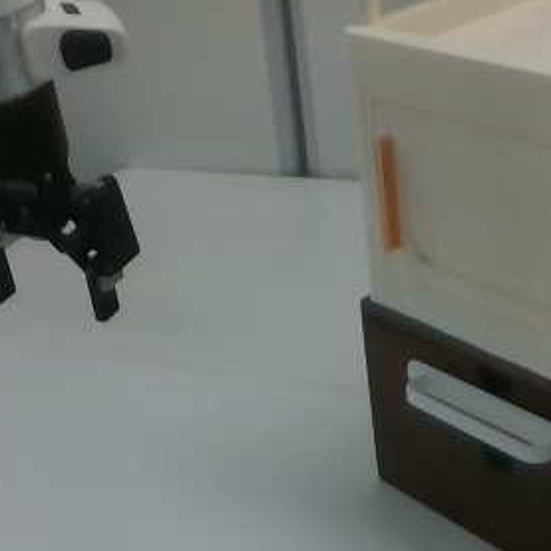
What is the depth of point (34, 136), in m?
0.767
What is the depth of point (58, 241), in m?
0.810
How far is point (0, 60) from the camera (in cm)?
72.6
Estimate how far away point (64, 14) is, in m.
0.746
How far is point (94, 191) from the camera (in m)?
0.783
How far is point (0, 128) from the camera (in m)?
0.754
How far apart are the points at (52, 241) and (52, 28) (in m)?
0.141
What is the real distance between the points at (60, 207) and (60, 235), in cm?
1.9
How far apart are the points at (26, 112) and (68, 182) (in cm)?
6.1
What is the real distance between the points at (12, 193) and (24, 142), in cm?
5.4
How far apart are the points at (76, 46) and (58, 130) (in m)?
0.059
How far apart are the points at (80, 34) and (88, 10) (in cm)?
3.1
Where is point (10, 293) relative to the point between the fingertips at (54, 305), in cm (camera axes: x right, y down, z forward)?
-3.6, -1.1, 2.1
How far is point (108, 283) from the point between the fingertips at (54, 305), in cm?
6.4
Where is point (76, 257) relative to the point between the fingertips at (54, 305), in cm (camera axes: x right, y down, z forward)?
2.5, -2.6, -5.7
